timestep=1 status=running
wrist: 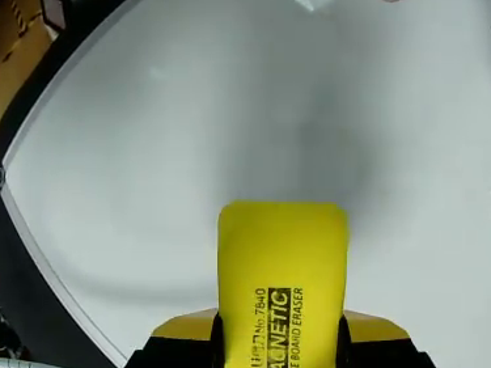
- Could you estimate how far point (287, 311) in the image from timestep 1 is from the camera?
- Judging by eye, point (287, 311) in the image from timestep 1 is 85 mm from the camera.
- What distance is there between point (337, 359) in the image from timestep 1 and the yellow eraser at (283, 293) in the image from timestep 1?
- A straight line from point (337, 359) in the image from timestep 1 to the yellow eraser at (283, 293) in the image from timestep 1 would be 32 mm long.
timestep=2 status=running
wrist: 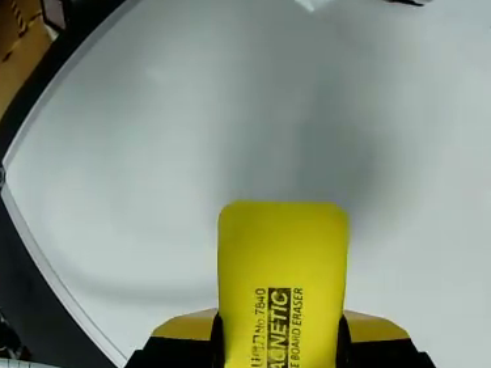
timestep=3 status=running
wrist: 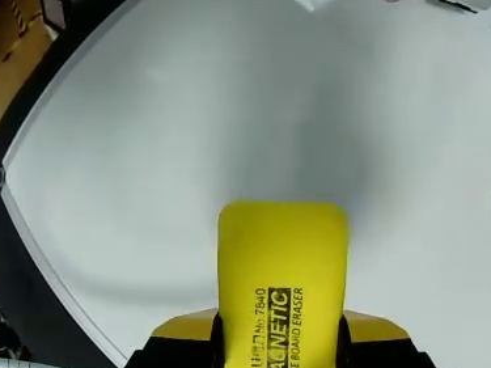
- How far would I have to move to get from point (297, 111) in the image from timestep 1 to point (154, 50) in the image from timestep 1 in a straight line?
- The real-world distance between point (297, 111) in the image from timestep 1 and point (154, 50) in the image from timestep 1 is approximately 117 mm.
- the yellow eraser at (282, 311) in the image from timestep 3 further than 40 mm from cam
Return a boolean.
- true
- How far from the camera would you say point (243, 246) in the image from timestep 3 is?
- Looking through the camera, point (243, 246) in the image from timestep 3 is about 91 mm away.
